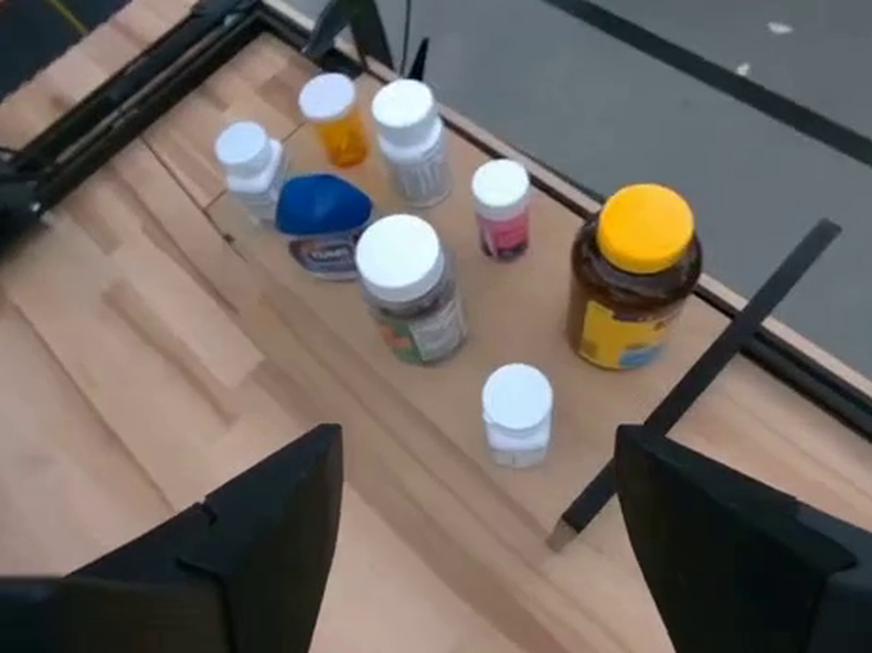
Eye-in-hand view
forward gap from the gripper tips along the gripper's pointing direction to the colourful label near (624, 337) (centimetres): 25.3
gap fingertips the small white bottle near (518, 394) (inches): 9.5
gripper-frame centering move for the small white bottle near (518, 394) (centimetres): right 4.0 and down 9.4
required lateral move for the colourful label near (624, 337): right
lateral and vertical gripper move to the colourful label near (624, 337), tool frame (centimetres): right 10.8 and down 7.3
